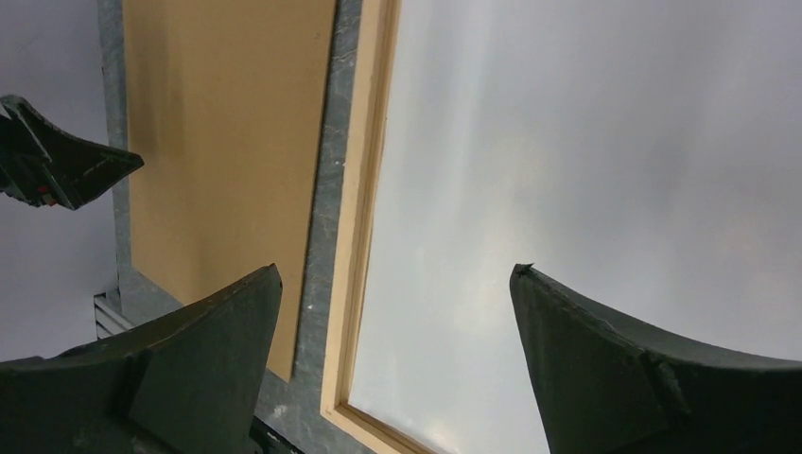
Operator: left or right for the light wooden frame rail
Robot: Looks like left.
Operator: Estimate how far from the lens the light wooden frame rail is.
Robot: Maybe 31.9 cm.
